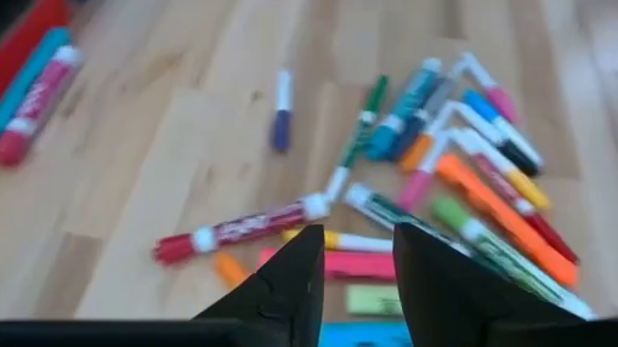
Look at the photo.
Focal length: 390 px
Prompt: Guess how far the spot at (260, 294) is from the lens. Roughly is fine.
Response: approximately 7 centimetres

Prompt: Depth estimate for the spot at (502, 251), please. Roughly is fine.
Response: approximately 26 centimetres

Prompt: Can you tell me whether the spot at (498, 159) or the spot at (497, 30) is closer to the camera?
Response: the spot at (498, 159)

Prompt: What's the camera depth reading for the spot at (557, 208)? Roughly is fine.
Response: approximately 30 centimetres

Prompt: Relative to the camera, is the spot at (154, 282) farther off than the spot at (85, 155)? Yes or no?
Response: no

